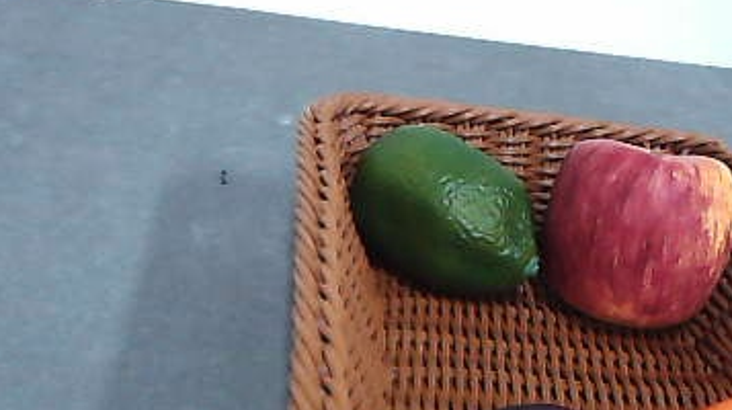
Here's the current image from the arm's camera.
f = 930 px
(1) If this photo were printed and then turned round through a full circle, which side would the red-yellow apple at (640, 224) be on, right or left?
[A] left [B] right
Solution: [B]
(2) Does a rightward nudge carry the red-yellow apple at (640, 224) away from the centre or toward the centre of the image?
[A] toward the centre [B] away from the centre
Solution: [B]
